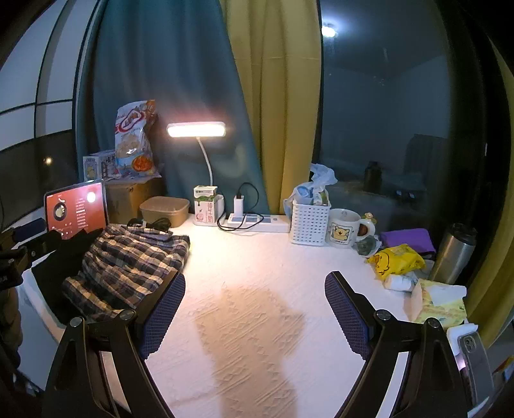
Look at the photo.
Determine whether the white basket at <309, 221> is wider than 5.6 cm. Yes
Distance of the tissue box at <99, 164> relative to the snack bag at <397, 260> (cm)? Approximately 91.7 cm
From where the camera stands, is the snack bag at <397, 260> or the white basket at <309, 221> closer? The snack bag
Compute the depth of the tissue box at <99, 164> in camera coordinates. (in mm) Approximately 510 mm
